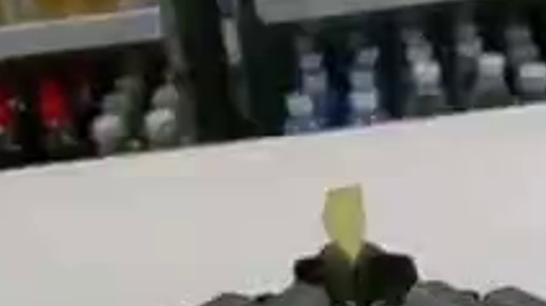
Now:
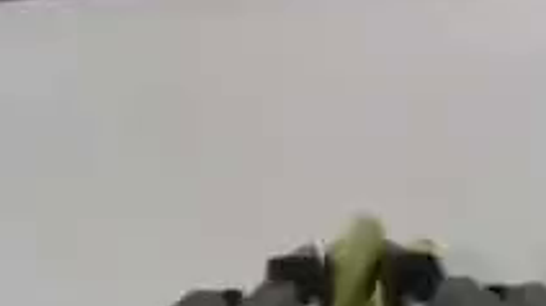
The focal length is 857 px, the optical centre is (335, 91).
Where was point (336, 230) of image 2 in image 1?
out of view
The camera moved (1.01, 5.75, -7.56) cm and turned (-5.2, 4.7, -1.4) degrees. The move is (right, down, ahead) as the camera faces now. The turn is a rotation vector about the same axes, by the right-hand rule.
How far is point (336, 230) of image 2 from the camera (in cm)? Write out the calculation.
In image 1: out of view, so can't triangulate
Depth ≈ 37.6 cm
